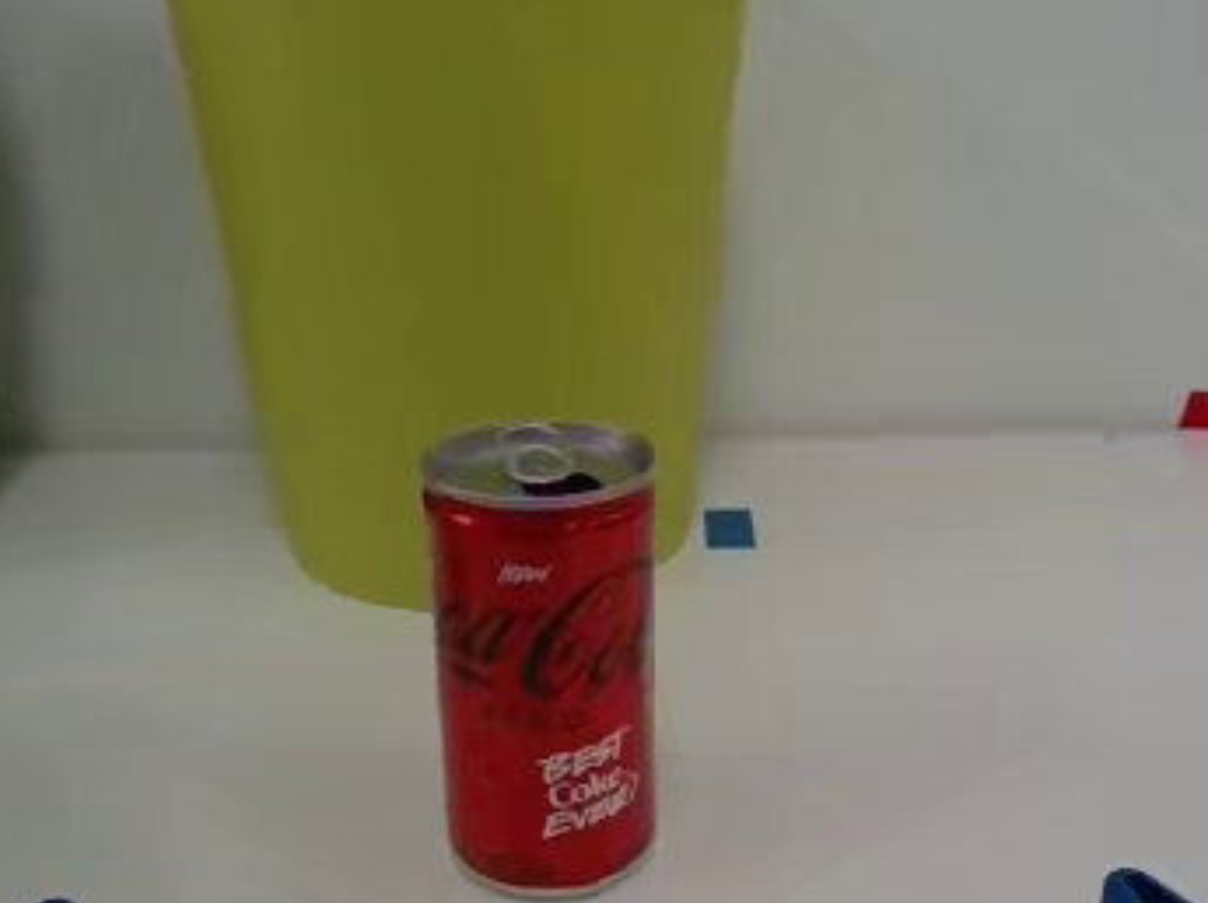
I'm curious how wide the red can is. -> 4.9 cm
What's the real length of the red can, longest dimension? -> 10.9 cm
